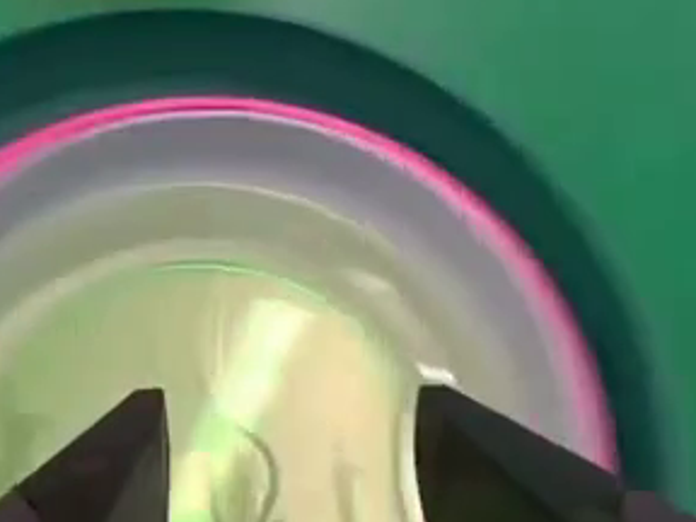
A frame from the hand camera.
Estimate how far from the lens the spot at pixel (13, 467) is. [cm] 18.1
How much distance separates the camera from the small translucent green plate at (247, 441)? [cm] 20.3
I'm wondering how far the small translucent green plate at (247, 441) is from the spot at pixel (296, 503). [cm] 2.0
Which of the spot at pixel (105, 496) and the spot at pixel (508, 175) is at the greater distance from the camera? spot at pixel (508, 175)
How far apart, point to point, are the spot at pixel (508, 175) and the spot at pixel (221, 445)? [cm] 10.1
Is the distance from the camera to the spot at pixel (296, 503) greater than the distance to the spot at pixel (680, 329)? no
